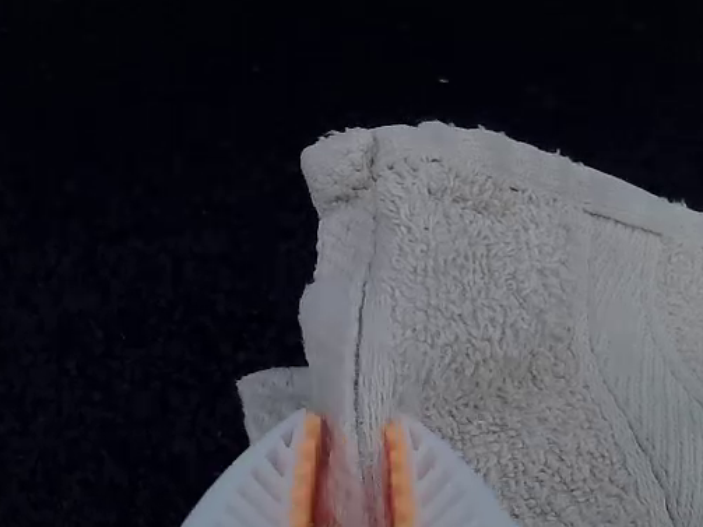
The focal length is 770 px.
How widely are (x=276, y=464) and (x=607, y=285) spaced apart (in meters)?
0.09

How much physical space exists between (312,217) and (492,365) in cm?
7.6

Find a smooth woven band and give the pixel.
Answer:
[670,397]

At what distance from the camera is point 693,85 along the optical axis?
0.25m

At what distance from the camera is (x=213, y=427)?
176 mm

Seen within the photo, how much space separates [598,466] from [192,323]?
10.3 cm

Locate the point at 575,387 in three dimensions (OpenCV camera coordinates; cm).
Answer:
(4.6, 2.5, 15.0)

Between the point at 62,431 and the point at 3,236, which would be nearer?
the point at 62,431

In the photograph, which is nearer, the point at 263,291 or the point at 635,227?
the point at 635,227

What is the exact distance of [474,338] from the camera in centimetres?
14.9

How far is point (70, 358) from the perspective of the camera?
0.18 metres

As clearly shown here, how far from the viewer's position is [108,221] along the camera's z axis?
20.1cm

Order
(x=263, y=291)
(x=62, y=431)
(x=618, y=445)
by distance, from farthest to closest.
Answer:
(x=263, y=291) → (x=62, y=431) → (x=618, y=445)

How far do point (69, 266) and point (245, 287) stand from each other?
0.160 ft

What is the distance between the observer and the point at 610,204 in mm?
174

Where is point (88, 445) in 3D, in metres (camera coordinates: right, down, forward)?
(-0.063, 0.043, 0.171)

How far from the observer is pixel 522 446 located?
0.14 metres

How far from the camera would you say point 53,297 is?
0.19 meters
